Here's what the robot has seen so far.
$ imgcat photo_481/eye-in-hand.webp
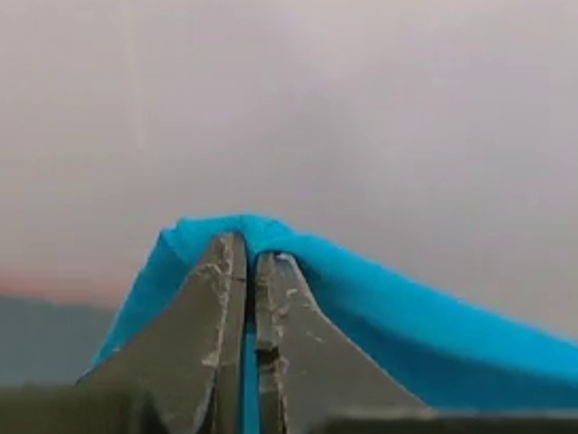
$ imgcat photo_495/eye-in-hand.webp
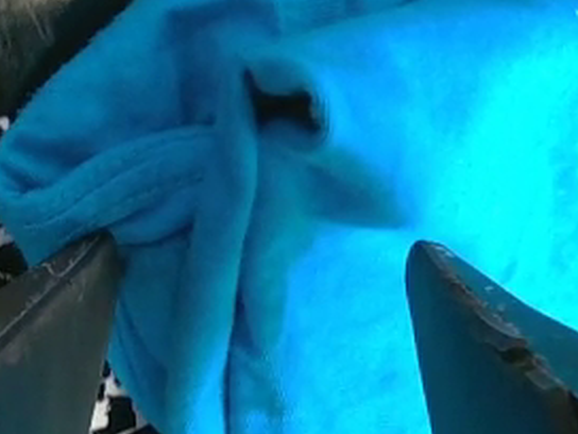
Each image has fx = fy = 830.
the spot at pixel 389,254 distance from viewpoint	16.6 cm.
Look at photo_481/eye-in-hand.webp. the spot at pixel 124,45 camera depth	74.0 cm.
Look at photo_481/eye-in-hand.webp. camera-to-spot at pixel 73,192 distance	83.9 cm.
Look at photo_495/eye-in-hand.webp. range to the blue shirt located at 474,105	16.9 cm.
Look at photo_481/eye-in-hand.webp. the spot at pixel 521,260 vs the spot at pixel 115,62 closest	The spot at pixel 115,62.
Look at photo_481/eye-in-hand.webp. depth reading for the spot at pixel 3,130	78.8 cm.
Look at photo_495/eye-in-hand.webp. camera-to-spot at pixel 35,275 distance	12.0 cm.
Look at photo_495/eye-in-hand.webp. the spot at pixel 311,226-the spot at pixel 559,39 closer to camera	The spot at pixel 311,226.
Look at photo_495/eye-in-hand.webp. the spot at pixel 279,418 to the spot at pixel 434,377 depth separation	3.0 cm.
